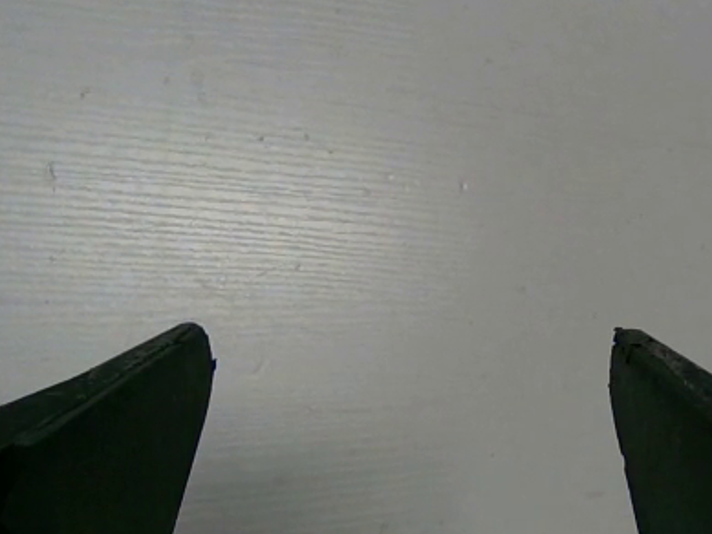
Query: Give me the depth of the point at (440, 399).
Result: 30.7 centimeters
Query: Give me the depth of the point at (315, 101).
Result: 30.7 centimeters
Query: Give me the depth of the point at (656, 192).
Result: 35.0 centimeters
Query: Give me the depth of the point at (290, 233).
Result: 29.8 centimeters
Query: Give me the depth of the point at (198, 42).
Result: 29.7 centimeters
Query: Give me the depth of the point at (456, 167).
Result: 32.1 centimeters
